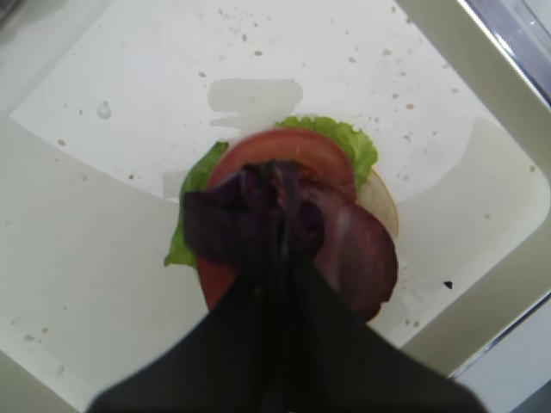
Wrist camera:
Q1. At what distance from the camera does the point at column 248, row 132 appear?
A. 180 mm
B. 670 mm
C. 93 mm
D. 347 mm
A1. A.

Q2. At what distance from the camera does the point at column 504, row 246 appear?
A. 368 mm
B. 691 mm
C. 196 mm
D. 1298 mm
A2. C.

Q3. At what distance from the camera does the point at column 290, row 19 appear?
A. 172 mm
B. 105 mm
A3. A.

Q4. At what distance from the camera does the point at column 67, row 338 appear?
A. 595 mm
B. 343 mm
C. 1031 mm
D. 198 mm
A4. D.

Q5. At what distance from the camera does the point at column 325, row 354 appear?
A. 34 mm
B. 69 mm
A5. B.

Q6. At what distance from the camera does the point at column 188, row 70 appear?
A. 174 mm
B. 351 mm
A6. A.

